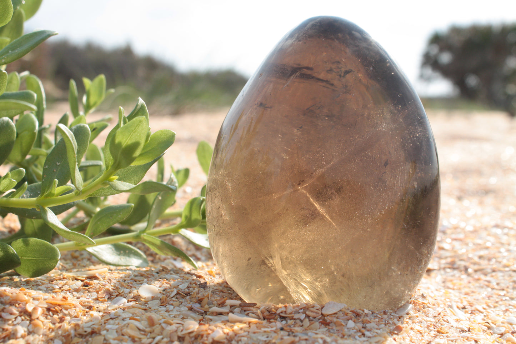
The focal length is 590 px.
What's the minimum gripper opening that fits around the polished quartz stone? In cm, please.
=> Roughly 5 cm.
How far does the thick green leaf at (127, 178) lie from the point of view of this shot? In cm, please.
=> Roughly 13 cm.
